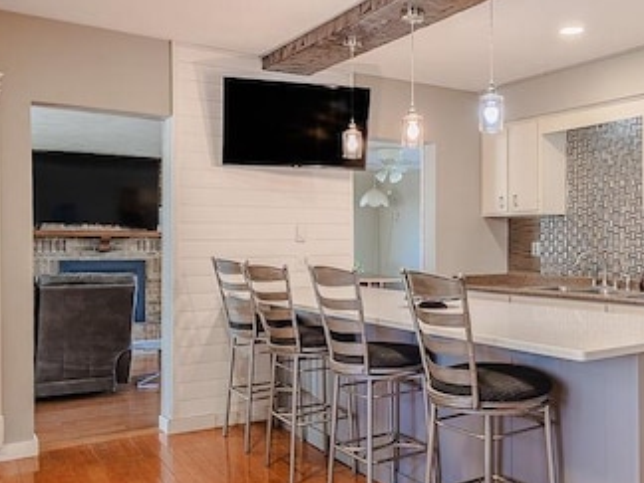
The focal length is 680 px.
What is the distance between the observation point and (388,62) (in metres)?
5.00

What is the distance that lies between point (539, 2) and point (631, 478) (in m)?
2.59

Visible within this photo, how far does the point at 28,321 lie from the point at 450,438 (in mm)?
2684

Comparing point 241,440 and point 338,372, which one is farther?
point 241,440

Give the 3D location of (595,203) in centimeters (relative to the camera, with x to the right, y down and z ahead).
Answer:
(213, -30, 505)

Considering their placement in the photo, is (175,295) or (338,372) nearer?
(338,372)

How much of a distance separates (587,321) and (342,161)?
271 centimetres

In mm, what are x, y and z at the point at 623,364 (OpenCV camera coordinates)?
(972, 400, 2069)

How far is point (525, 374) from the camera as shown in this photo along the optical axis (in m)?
2.38

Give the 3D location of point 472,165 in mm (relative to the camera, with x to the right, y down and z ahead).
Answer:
(1306, -655, 5782)

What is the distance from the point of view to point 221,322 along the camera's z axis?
192 inches

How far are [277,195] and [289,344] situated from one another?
5.35ft

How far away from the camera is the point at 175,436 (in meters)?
4.66

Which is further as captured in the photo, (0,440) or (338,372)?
(0,440)

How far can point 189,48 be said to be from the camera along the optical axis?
4794mm

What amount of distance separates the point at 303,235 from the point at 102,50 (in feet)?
5.76

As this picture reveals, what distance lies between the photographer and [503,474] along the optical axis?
8.59 feet

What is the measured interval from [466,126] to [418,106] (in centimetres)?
50

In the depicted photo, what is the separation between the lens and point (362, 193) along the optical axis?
35.6ft

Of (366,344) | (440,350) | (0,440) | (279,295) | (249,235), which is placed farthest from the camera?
(249,235)

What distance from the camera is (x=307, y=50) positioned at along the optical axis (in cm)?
442

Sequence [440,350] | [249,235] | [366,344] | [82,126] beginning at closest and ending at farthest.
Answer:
[440,350], [366,344], [249,235], [82,126]

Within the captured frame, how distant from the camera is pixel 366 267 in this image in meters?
11.0
